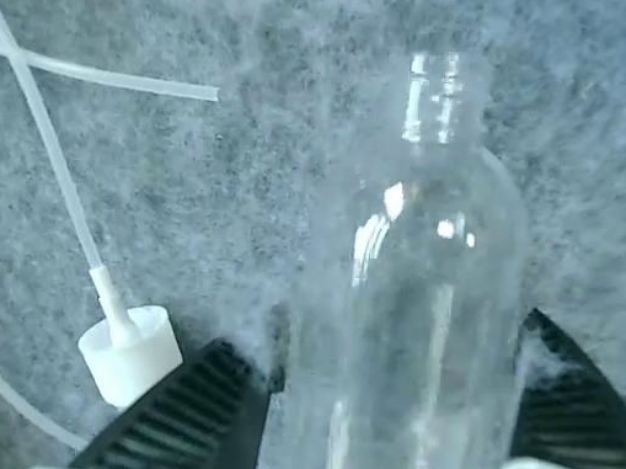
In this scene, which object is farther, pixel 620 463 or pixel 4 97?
pixel 4 97

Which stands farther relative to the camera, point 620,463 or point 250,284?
point 250,284

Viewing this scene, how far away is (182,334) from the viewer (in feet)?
0.502

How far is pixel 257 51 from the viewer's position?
0.126 m

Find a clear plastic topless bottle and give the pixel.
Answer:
(434, 276)

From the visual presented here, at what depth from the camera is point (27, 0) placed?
133 millimetres

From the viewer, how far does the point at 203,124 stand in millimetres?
133

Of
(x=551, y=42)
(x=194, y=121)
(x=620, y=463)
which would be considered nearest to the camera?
(x=620, y=463)

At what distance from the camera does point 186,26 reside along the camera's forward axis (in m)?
0.127

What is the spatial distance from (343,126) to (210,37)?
0.119 feet

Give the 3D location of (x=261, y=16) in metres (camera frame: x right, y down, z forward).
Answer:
(-0.011, -0.048, 0.123)

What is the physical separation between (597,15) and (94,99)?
0.114 metres

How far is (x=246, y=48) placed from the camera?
126mm

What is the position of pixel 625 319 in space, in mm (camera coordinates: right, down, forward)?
(71, 19, 128)

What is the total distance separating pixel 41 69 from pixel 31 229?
43 millimetres

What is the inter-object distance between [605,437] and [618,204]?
0.186 feet

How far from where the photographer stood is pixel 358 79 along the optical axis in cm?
12.3

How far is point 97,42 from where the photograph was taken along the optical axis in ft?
0.435
